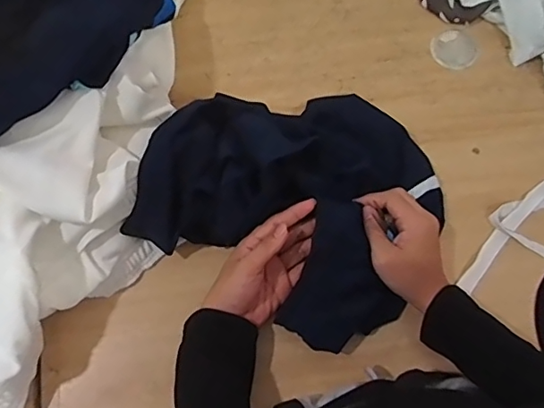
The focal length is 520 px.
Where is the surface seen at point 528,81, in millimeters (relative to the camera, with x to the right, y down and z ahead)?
(371, -177, 753)

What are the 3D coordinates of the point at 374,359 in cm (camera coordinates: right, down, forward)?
(12.6, 19.1, 63.9)

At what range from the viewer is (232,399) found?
56.6 cm

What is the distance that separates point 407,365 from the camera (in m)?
0.634

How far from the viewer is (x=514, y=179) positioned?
70.7 cm

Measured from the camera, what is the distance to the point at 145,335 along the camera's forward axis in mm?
647

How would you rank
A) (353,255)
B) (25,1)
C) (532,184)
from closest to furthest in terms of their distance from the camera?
(25,1), (353,255), (532,184)

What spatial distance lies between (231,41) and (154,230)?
311 mm

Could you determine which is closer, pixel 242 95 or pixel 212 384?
pixel 212 384

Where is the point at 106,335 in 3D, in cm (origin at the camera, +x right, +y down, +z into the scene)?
(-20.6, 16.2, 64.3)

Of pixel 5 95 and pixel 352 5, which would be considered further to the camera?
pixel 352 5

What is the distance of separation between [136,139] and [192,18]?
0.249m

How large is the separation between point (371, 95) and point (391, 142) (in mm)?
87

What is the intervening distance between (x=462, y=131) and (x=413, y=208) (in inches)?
7.20

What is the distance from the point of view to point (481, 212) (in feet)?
2.256

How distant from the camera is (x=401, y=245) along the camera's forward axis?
0.602m

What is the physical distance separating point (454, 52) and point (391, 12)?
11.1 centimetres

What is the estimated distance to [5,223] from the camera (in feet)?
1.756

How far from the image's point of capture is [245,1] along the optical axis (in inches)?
30.45

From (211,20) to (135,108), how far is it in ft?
0.781

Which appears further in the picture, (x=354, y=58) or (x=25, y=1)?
(x=354, y=58)

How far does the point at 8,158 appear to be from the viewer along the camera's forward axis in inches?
21.56

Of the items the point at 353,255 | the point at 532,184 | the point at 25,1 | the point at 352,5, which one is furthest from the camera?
the point at 352,5
